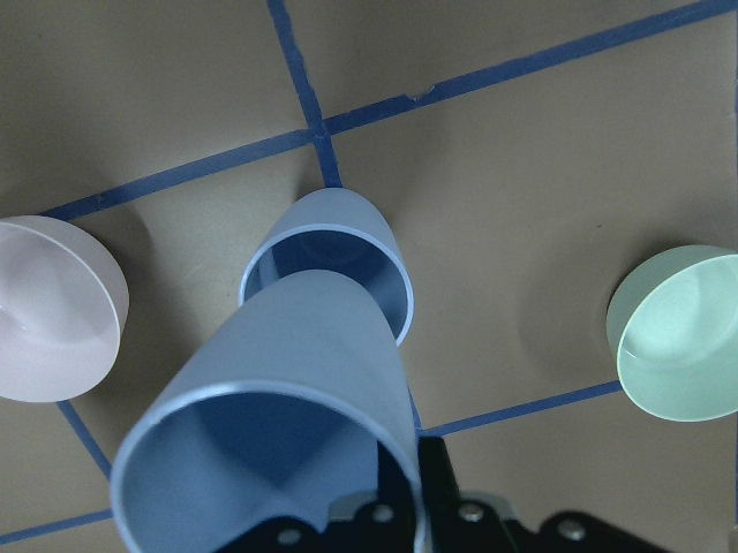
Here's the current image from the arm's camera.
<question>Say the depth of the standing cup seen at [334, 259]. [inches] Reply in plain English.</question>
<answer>The range from the camera to the standing cup seen at [334, 259] is 13in.</answer>
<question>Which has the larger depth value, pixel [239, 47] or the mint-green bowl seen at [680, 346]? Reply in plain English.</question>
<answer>Comparing pixel [239, 47] with the mint-green bowl seen at [680, 346], the object at greater depth is the mint-green bowl seen at [680, 346].</answer>
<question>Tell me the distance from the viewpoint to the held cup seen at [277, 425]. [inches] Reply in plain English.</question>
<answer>The image puts the held cup seen at [277, 425] at a depth of 8in.</answer>
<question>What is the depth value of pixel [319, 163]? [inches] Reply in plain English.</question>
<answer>Seen from the camera, pixel [319, 163] lies at a depth of 12in.</answer>
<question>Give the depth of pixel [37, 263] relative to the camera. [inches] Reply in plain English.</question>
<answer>Pixel [37, 263] has a depth from the camera of 13in.</answer>
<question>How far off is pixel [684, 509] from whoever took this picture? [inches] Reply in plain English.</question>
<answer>Looking through the camera, pixel [684, 509] is about 18in away.</answer>
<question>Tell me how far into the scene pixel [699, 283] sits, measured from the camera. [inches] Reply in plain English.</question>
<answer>Pixel [699, 283] lies at roughly 14in from the camera.</answer>
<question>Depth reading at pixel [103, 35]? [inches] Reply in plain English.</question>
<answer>Relative to the camera, pixel [103, 35] sits at a depth of 11in.</answer>
